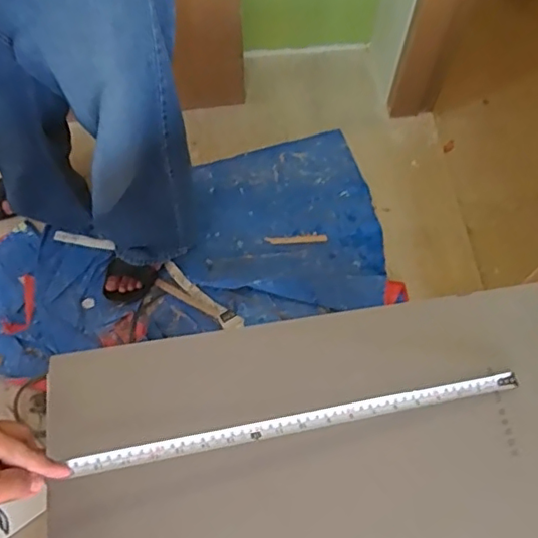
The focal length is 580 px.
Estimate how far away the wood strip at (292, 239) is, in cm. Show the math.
Edge pixels: (265, 241), (327, 237)
Actual size ≈ 15.7 cm
Size in the image = sqrt((327 - 265)^2 + (241 - 237)^2) = 62 px
Distance from the camera = focal length * actual size / size in the image = 580 * 15.7 / 62 = 146.9 cm
